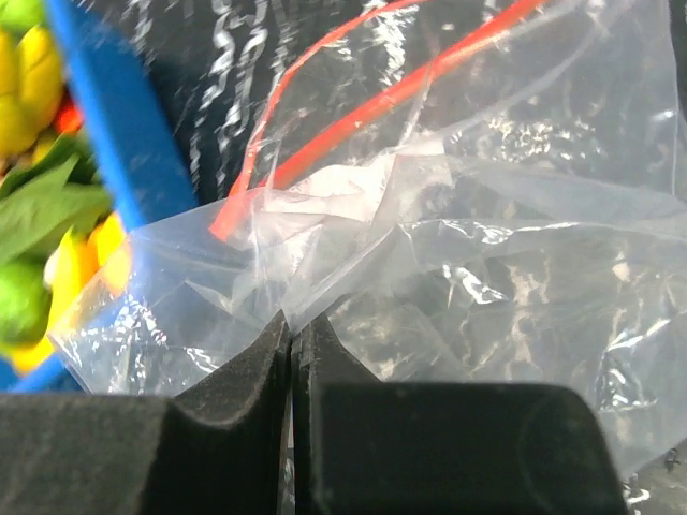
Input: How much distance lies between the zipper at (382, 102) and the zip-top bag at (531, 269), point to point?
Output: 17.1 centimeters.
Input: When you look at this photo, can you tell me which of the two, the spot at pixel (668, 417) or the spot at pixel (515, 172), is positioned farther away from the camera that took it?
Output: The spot at pixel (515, 172).
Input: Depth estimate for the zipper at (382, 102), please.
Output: 36.7 centimeters.
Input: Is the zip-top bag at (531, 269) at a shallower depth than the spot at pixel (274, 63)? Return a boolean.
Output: True
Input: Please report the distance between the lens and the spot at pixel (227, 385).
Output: 8.5 centimeters.
